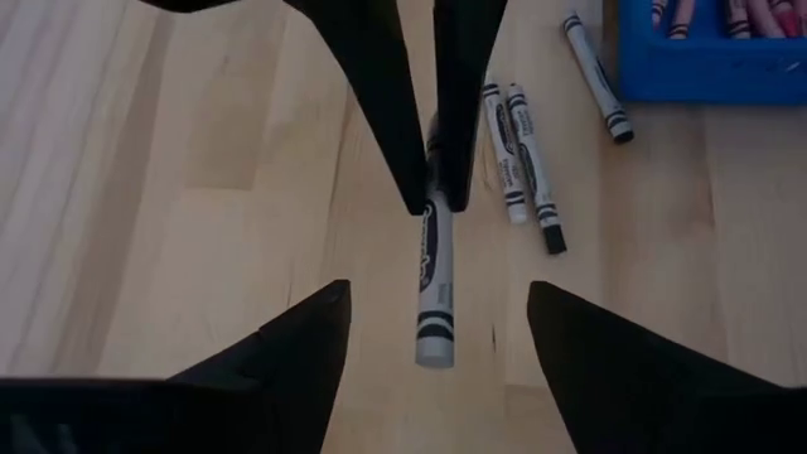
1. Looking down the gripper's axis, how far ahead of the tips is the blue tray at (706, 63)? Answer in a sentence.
For the fingertips to be even with the blue tray at (706, 63), the arm must advance 7.7 centimetres.
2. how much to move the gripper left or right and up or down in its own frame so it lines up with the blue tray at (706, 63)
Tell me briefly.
Go 10.8 centimetres right and 6.3 centimetres up.
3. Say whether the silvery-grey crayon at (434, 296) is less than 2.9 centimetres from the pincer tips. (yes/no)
yes
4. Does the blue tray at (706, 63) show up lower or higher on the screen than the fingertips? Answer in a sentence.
In the image, the blue tray at (706, 63) appears higher than the fingertips.
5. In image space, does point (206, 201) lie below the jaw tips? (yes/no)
No.
